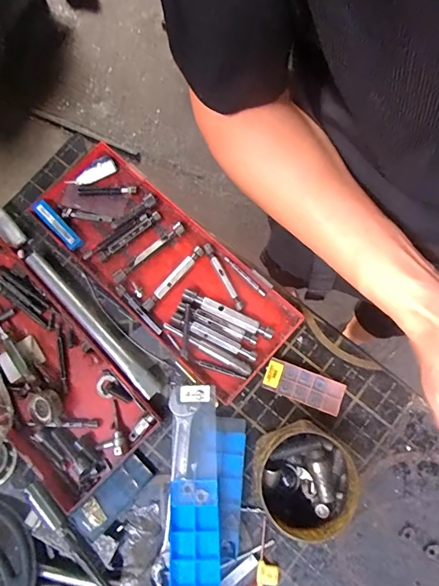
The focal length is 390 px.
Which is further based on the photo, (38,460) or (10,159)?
(10,159)

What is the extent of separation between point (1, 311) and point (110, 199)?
8.44 inches

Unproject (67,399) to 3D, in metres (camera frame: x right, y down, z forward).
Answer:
(-0.197, 0.138, 0.502)

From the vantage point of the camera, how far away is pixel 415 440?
478 mm

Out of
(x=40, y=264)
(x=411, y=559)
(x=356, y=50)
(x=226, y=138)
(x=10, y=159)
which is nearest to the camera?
(x=356, y=50)

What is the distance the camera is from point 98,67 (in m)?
1.462

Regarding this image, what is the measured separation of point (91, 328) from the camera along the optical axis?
0.504m

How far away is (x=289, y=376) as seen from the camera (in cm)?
49.1

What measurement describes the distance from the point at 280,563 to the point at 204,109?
0.490m

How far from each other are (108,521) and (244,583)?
17.0cm

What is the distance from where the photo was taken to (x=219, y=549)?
0.435 meters

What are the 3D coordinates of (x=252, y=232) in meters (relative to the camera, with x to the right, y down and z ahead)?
(0.113, -0.209, 1.336)

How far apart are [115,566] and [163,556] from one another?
0.196ft

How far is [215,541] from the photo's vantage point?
1.432 feet

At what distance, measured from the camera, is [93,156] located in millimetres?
571

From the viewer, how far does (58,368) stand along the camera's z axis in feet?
1.688

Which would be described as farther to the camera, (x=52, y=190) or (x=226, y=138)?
(x=52, y=190)

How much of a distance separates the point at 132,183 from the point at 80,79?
1.145 m

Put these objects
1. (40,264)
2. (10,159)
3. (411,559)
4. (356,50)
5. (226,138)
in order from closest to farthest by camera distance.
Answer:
(356,50)
(226,138)
(411,559)
(40,264)
(10,159)

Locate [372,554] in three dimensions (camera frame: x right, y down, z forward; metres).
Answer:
(0.176, 0.301, 0.448)

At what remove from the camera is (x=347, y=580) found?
0.442 metres

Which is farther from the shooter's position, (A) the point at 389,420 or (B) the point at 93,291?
(B) the point at 93,291

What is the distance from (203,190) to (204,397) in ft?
3.382
